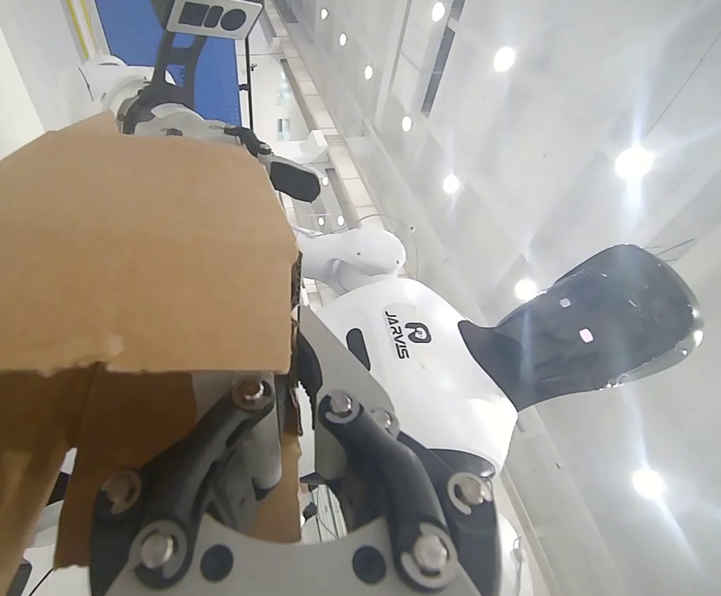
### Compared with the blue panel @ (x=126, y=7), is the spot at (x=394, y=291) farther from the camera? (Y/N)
N

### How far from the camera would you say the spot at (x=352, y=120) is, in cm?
~699.1 centimeters

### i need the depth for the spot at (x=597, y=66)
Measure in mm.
~4063 millimeters

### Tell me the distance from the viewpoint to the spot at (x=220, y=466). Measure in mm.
~70 millimeters

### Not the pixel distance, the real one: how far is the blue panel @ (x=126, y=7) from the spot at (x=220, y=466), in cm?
~324.9 centimeters

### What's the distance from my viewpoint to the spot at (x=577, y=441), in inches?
~162.5 inches

